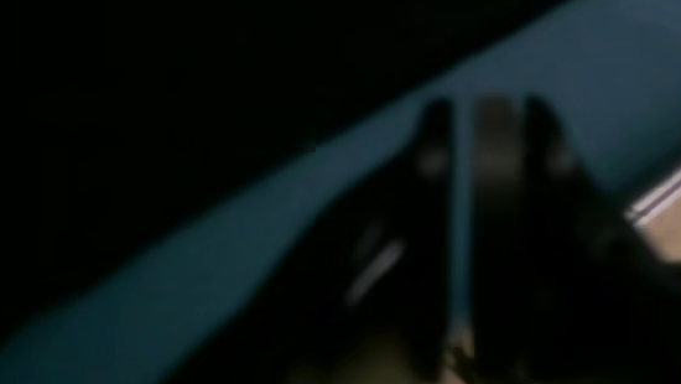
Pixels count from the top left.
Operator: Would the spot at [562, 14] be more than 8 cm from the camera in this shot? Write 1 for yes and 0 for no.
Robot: 1
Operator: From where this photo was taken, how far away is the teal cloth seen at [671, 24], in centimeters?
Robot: 16.7 cm
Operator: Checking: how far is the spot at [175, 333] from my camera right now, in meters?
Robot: 0.168 m
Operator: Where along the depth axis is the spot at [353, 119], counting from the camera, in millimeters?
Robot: 170 mm
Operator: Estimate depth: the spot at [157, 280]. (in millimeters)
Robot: 170 mm
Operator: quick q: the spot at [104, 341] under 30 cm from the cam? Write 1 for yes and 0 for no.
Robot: 1
